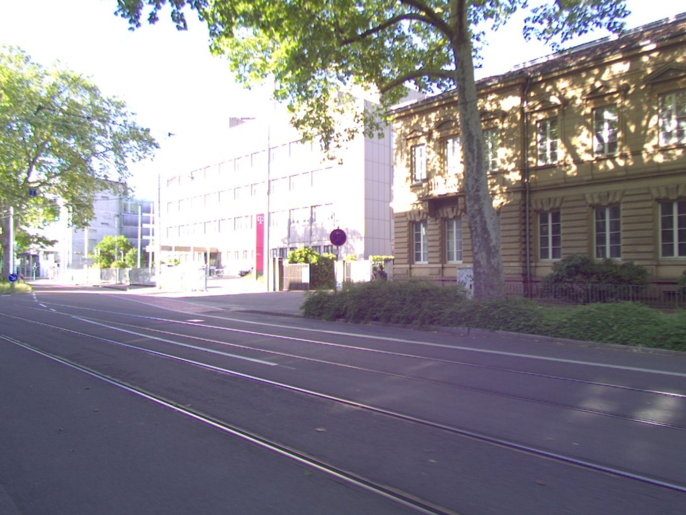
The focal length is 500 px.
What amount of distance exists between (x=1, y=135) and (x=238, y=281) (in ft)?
68.6

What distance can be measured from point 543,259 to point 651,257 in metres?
4.42

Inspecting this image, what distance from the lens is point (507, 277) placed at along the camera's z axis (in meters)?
12.8

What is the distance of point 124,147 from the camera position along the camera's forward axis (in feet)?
182

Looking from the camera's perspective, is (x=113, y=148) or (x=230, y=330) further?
(x=113, y=148)

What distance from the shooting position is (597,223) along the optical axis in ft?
70.5

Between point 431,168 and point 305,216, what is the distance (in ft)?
141

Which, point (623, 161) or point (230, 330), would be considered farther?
point (623, 161)

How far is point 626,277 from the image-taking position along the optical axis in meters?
17.8

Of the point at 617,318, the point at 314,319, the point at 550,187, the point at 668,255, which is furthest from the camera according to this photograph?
the point at 550,187

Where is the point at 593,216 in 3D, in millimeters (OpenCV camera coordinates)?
(10825, -1734, 21440)

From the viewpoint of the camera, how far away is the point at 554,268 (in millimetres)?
22535

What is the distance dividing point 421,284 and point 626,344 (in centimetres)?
577

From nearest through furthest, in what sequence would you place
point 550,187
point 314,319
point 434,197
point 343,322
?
1. point 343,322
2. point 314,319
3. point 550,187
4. point 434,197

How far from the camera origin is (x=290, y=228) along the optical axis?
70.6 metres

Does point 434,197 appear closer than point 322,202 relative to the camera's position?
Yes

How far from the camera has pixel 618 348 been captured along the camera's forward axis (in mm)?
8843

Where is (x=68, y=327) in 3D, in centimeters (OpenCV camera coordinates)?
(-655, 163, 1221)

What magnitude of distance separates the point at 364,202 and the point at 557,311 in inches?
1973

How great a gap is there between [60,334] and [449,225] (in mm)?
19473

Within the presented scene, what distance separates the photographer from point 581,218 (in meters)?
21.5

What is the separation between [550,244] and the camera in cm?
2289

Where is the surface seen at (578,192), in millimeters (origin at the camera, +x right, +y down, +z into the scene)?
(10252, -2739, 21588)
